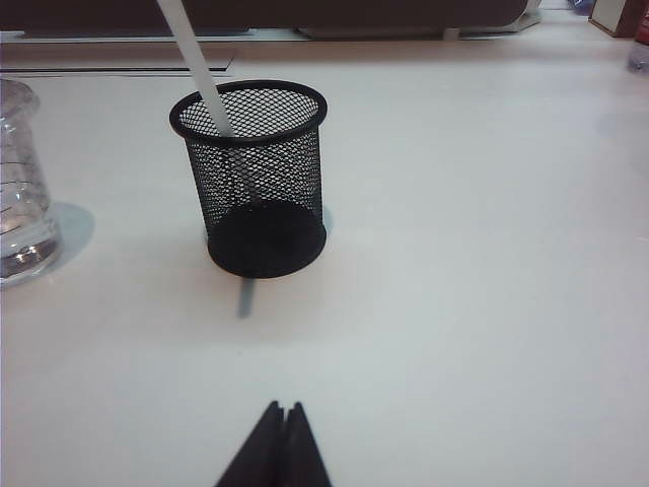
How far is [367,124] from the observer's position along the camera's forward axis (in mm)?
484

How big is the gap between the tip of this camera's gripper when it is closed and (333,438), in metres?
0.13

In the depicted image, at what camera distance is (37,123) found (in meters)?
0.49

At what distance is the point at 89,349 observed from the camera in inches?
10.15

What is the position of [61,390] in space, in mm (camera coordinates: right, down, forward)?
(-138, 76, 238)

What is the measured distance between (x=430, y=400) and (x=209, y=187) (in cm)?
17.1

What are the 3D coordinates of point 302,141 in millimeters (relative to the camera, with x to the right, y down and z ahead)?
(-15, -56, 258)

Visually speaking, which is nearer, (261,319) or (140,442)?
(140,442)

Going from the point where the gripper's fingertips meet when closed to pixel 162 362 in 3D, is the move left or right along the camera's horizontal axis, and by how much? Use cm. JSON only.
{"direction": "left", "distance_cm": 8.2}

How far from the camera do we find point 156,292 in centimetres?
29.2

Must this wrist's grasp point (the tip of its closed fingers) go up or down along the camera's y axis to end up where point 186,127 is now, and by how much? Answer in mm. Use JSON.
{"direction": "up", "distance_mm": 101}

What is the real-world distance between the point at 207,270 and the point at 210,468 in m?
0.13

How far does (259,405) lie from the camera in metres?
0.23

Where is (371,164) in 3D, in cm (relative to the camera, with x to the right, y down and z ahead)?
(3.7, -7.0, 41.6)

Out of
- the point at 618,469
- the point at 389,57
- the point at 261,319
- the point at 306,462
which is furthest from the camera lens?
the point at 389,57

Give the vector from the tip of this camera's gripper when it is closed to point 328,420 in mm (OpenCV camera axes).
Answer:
(8, 49, 127)

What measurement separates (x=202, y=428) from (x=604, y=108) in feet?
1.71

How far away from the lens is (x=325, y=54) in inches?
26.28

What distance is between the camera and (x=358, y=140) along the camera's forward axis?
455 mm

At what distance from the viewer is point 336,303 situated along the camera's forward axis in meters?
0.28

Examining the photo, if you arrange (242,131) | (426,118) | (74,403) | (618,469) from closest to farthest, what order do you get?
(618,469)
(74,403)
(242,131)
(426,118)

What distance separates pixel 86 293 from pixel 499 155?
357 millimetres

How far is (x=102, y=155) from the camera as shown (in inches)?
17.14

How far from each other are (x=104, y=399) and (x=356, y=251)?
0.17 meters

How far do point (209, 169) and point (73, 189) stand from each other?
0.634ft

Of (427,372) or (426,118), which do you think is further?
(426,118)

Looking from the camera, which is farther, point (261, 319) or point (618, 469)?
point (261, 319)
